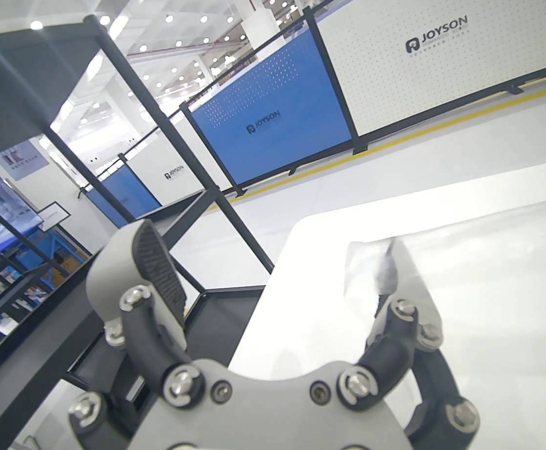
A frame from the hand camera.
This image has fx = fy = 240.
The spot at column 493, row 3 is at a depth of 1.30 m.
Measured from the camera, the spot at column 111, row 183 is 3.04 m away.
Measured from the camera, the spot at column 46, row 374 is 0.23 m away.
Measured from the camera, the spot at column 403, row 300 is 0.09 m away.
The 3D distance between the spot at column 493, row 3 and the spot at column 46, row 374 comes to 2.57 m.
